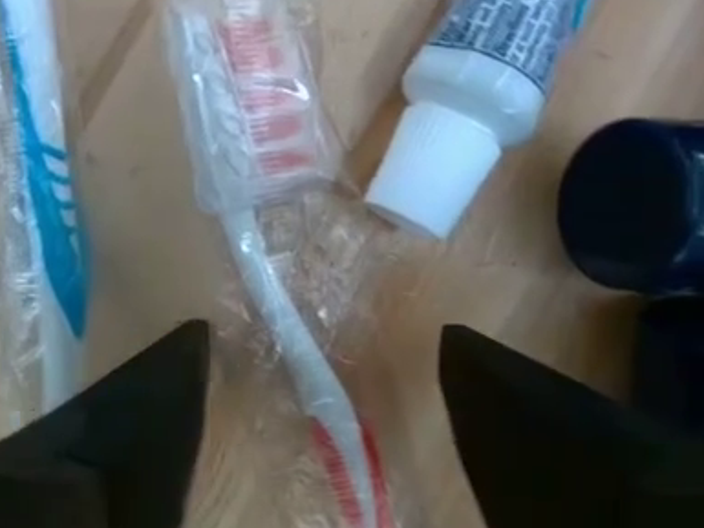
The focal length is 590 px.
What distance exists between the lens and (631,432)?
0.072m

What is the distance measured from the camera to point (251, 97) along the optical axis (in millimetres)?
108

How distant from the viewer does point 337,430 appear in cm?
11.9

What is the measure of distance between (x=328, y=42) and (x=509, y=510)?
0.083 meters

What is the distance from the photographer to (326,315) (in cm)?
11.6

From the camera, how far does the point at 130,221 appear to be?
0.345ft

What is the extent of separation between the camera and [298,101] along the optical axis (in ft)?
0.361

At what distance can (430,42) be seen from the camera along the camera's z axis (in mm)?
95

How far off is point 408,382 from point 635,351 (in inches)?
1.63

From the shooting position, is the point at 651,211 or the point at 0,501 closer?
the point at 0,501

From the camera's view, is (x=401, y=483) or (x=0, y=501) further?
(x=401, y=483)

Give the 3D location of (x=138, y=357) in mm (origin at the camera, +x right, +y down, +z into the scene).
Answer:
(-32, 14, 84)

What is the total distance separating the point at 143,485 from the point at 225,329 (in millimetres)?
46

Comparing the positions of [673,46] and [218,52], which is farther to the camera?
[673,46]

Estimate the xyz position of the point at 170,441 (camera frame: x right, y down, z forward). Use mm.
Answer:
(-25, 24, 78)

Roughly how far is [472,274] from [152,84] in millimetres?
71

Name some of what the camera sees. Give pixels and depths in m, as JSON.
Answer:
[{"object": "wrapped red toothbrush", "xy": [266, 207], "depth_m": 0.111}]

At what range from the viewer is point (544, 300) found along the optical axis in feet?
0.414
